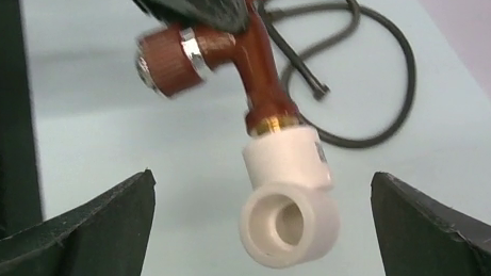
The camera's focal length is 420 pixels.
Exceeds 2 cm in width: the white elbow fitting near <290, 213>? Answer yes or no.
yes
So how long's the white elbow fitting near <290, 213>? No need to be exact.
6 cm
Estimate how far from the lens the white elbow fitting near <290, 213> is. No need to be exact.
18 cm
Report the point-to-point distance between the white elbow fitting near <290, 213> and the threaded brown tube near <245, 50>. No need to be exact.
9 cm
